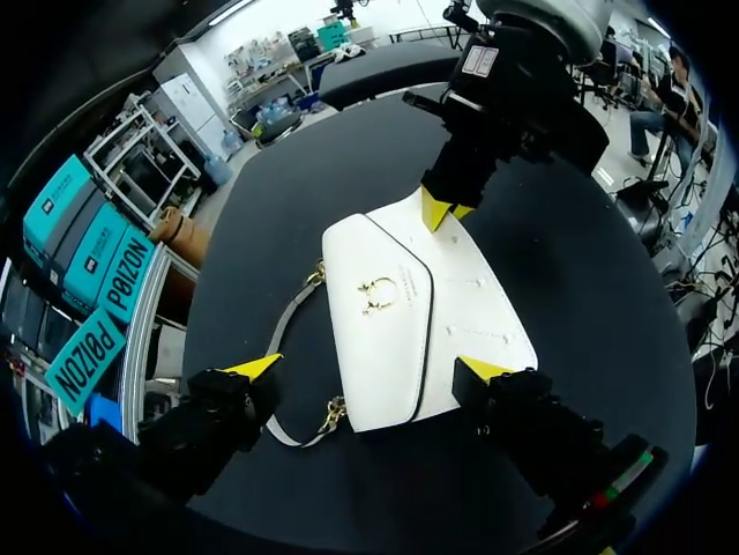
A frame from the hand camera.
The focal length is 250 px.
1. Depth comparison between the grey strap @ (282, 325) and the surface at (169, 205): which is farther?
1. the surface at (169, 205) 2. the grey strap @ (282, 325)
1. the surface at (169, 205)
2. Depth comparison between the surface at (423, 296) and the surface at (325, 100): which is farther?
1. the surface at (423, 296) 2. the surface at (325, 100)
2. the surface at (325, 100)
3. Depth comparison between the surface at (234, 408) and the surface at (484, 301): which is farther?
1. the surface at (484, 301) 2. the surface at (234, 408)
1. the surface at (484, 301)
4. Depth comparison between the surface at (186, 182) and the surface at (355, 75): which is farther?
1. the surface at (186, 182) 2. the surface at (355, 75)
1. the surface at (186, 182)
5. Give an estimate of the distance between the surface at (325, 100) and the grey strap @ (282, 325).
1. 55.2 cm 2. 30.7 cm 3. 99.3 cm
3. 99.3 cm
6. Let me check the distance from the surface at (484, 301) to the surface at (234, 408).
1. 28.5 cm 2. 15.9 cm
2. 15.9 cm
